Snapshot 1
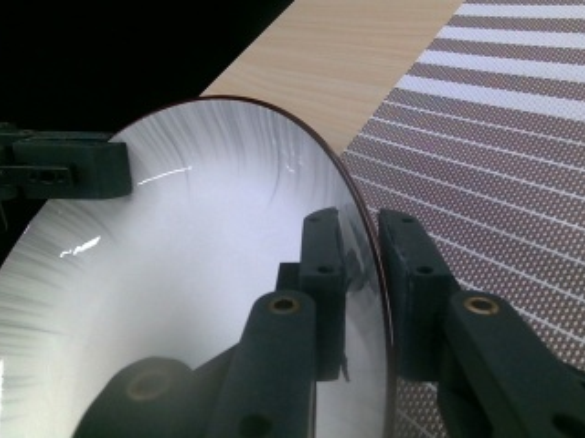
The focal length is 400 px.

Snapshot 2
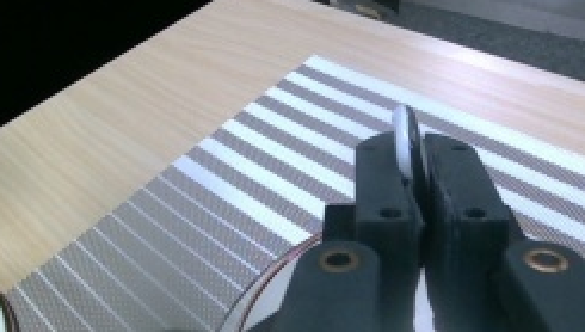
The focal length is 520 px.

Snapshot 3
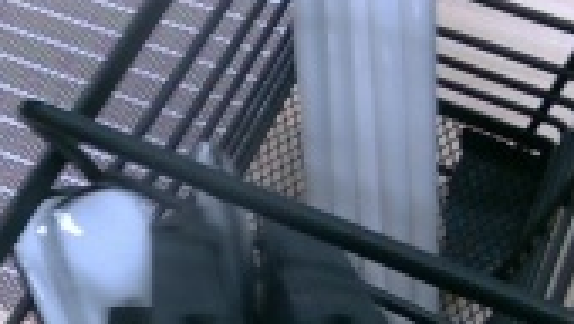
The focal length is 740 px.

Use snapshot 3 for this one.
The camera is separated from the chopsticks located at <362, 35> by 5.9 inches.
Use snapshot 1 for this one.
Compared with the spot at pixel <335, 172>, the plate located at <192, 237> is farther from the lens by 2.5 inches.
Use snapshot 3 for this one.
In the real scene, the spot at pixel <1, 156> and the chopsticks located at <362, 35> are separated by 6.1 inches, point to point.
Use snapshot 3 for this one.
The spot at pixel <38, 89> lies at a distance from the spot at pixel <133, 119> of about 1.5 inches.
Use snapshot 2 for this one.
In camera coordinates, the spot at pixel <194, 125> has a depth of 15.9 inches.
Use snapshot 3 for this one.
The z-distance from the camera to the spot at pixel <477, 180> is 9.4 inches.
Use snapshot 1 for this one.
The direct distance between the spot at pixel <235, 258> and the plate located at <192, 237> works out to 0.9 inches.
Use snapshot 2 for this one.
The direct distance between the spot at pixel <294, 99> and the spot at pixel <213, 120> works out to 2.5 inches.
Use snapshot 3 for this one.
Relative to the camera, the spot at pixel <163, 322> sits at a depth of 3.0 inches.
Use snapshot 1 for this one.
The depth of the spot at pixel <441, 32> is 9.3 inches.
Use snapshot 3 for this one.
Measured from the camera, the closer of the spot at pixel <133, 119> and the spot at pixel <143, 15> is the spot at pixel <143, 15>.
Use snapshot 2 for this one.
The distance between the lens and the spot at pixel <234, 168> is 14.2 inches.
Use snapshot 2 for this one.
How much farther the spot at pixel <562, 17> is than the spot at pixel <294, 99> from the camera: 43.4 inches.
